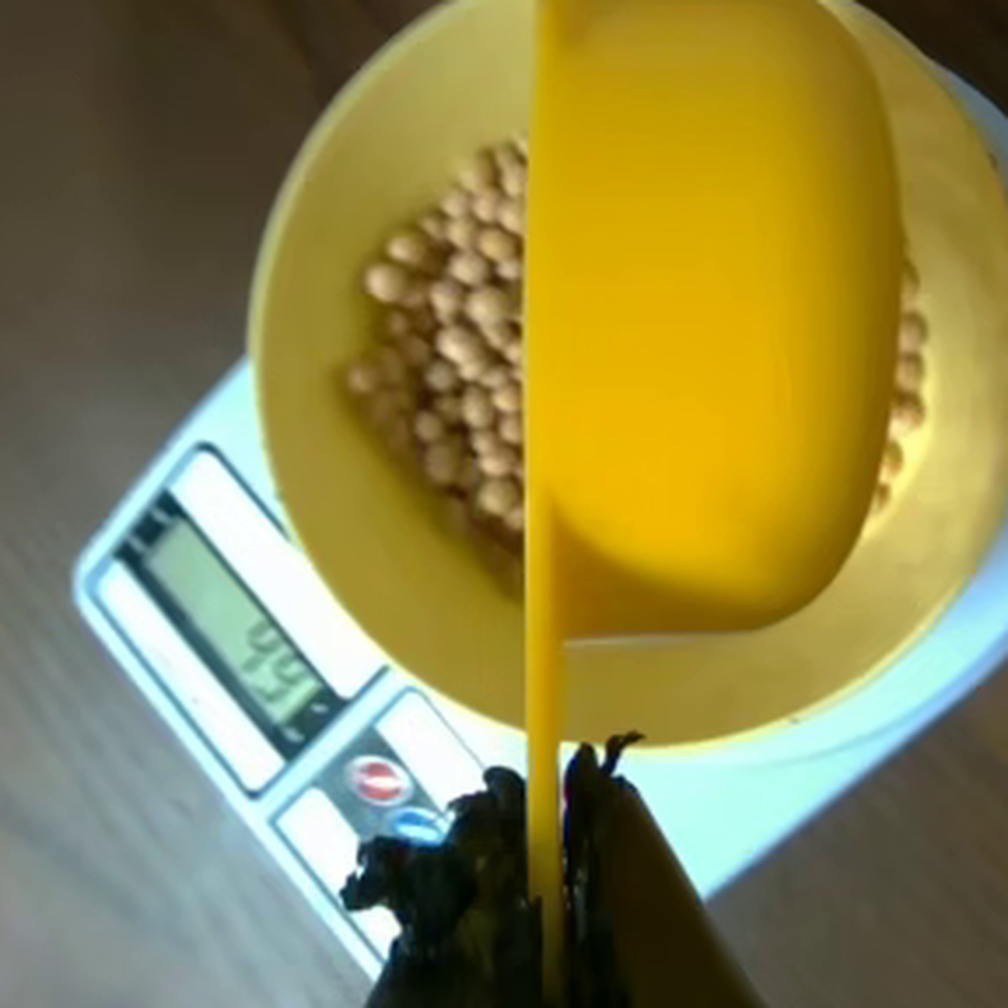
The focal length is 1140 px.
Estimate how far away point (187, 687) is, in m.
0.270
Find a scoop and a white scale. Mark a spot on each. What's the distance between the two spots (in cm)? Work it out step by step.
Scoop: at (712, 299), depth ~ 8.7 cm
White scale: at (337, 754), depth ~ 25.6 cm
Gap in the image plane ~ 9.5 cm
Depth gap = 25.6 - 8.7 = 16.9 cm
Distance = sqrt(gap in the image plane**2 + depth gap**2) = sqrt(9.5**2 + 16.9**2) = 19.4 cm
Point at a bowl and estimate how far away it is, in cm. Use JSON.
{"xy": [432, 103], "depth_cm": 18.6}
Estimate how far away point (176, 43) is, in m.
0.280
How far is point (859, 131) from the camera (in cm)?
9.1
